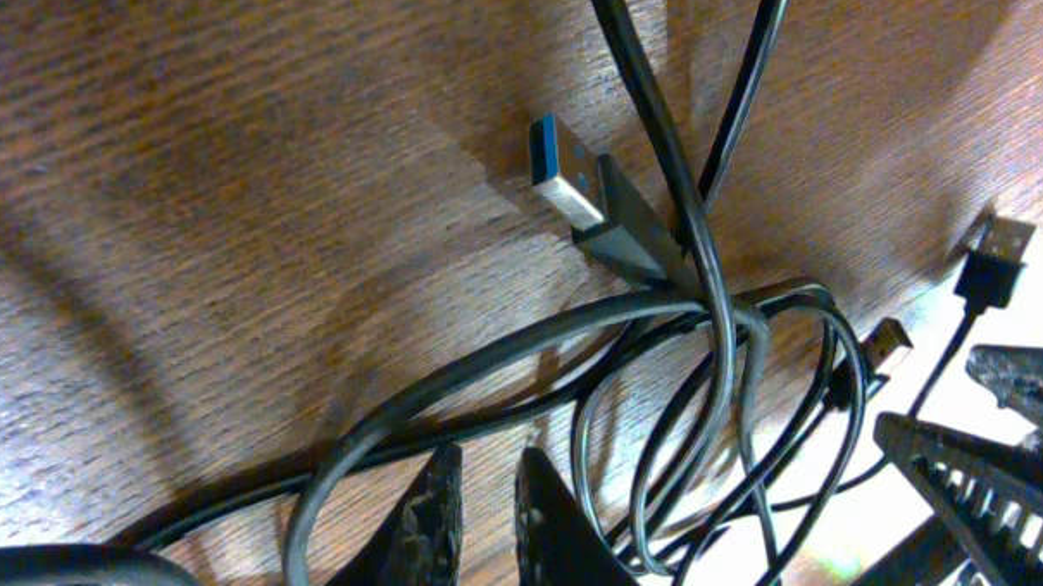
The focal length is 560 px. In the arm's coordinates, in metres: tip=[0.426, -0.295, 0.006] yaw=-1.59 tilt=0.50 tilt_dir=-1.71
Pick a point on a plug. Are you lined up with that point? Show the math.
Plug: at (993, 261)
Where the gripper would land: (467, 429)
Error right in the image ~ 0.189 m
Error up in the image ~ -0.008 m (as if seen from straight overhead; perspective puts the point's pixel above the landing spot)
Image right, in the arm's axes = (cos(yaw), sin(yaw)) = (cos(-1.59), sin(-1.59)) = (-0.019, -1.000)
Image up, in the arm's axes = (-sin(yaw), cos(yaw)) = (1.000, -0.019)
Move = error right * image right + error up * image up = 0.189 * (-0.019, -1.000) + (-0.008) * (1.000, -0.019) = (-0.012, -0.189) m
Target = tip + move = (0.426, -0.295) + (-0.012, -0.189) = (0.414, -0.484) m
Distance to move = sqrt((-0.012)**2 + (-0.189)**2) = 0.189 m
Lined up (within 0.02 m)? 0.189 >= 0.02, so no
